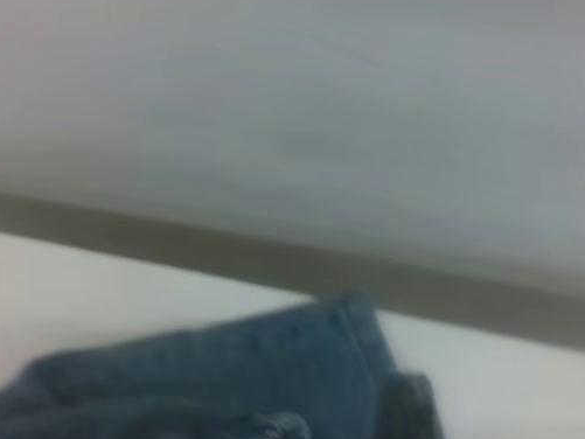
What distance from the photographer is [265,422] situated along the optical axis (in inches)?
19.48

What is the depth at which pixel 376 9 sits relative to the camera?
1.293ft

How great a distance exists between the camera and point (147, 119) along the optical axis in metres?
0.525

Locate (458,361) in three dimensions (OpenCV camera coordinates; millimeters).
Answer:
(118, 102, 504)

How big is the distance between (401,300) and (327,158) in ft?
0.507

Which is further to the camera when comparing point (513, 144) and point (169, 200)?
point (169, 200)

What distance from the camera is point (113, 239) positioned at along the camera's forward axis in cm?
64.0

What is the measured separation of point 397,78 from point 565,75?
9.5 centimetres

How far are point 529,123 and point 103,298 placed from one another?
1.095ft

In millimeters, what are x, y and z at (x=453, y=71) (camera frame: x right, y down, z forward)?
(94, -87, 418)

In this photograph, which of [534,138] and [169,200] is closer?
[534,138]

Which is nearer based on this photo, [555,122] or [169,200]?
[555,122]

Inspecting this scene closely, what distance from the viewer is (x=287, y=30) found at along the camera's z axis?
0.421m

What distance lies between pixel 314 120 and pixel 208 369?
0.195m

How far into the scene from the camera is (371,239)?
0.590m

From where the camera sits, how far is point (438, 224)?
21.52 inches

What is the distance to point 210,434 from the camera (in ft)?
1.602
